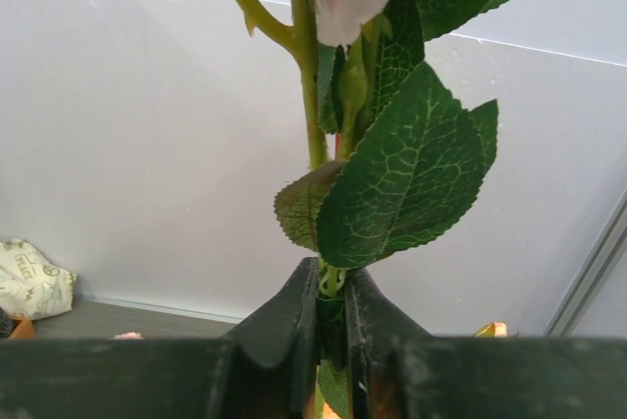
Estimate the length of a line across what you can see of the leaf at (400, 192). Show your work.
True size ≈ 4.5 cm
Opposite edges: (344, 268), (463, 109)
Size in pixels = √((463 − 344)² + (268 − 109)²) = 199 px
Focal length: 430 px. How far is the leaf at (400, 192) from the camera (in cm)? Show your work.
Distance = focal length × true size ÷ size in pixels = 430 × 4.5 ÷ 199 = 9.7 cm
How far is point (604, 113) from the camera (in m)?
0.61
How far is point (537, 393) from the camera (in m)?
0.03
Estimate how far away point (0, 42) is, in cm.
61.7
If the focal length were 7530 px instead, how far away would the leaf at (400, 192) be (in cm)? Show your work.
Distance = focal length × true size ÷ size in pixels = 7530 × 4.5 ÷ 199 = 170.3 cm
